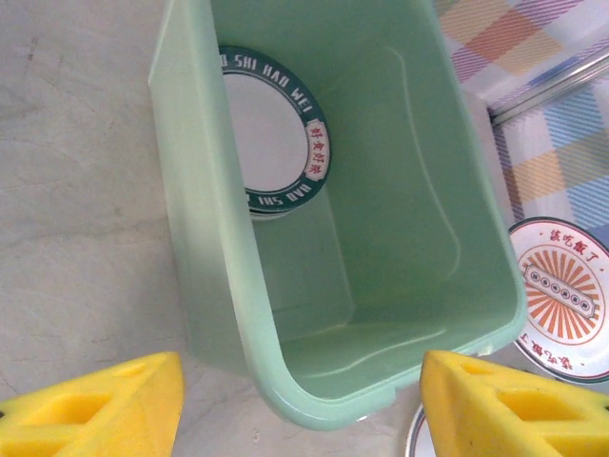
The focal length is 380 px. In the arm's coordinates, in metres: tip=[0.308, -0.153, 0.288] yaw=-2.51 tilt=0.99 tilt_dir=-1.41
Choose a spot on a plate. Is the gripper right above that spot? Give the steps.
Plate: at (282, 137)
Going straight down, the gripper lands at: (114, 378)
Gap right in the image ≈ 0.124 m
Gap up in the image ≈ 0.246 m
Image right, in the arm's axes = (cos(yaw), sin(yaw)) = (cos(-2.51), sin(-2.51)) = (-0.807, -0.590)
Image up, in the arm's axes = (-sin(yaw), cos(yaw)) = (0.590, -0.807)
Move = gap right × image right + gap up × image up = 0.124 × (-0.807, -0.590) + 0.246 × (0.590, -0.807) = (0.045, -0.272) m
Goal = tip + move = (0.308, -0.153) + (0.045, -0.272) = (0.353, -0.425) m
Distance to move = √(0.045² + (-0.272)²) = 0.276 m
Lined up (within 0.02 m)? 0.276 ≥ 0.02, so no
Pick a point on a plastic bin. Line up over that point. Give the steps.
Plastic bin: at (322, 302)
Going straight down, the gripper lands at: (114, 378)
Gap right in the image ≈ 0.206 m
Gap up in the image ≈ 0.081 m
Image right, in the arm's axes = (cos(yaw), sin(yaw)) = (cos(-2.51), sin(-2.51)) = (-0.807, -0.590)
Image up, in the arm's axes = (-sin(yaw), cos(yaw)) = (0.590, -0.807)
Move = gap right × image right + gap up × image up = 0.206 × (-0.807, -0.590) + 0.081 × (0.590, -0.807) = (-0.118, -0.187) m
Goal = tip + move = (0.308, -0.153) + (-0.118, -0.187) = (0.190, -0.340) m
Distance to move = √((-0.118)² + (-0.187)²) = 0.221 m
Already lined up (within 0.02 m)? 0.221 ≥ 0.02, so no
